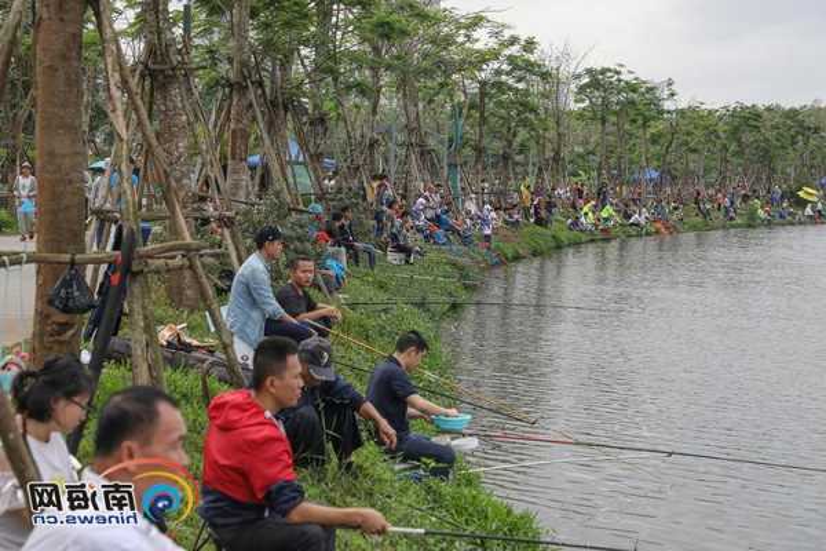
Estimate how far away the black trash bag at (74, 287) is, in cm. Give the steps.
Endpoints: (71, 264), (71, 314)
Physical span: about 27.1 cm
Apparent span = 314 - 264 = 50 px
Focal length: about 1030 px
Depth = focal length * physical span / apparent span = 1030 * 27.1 / 50 = 558.3 cm
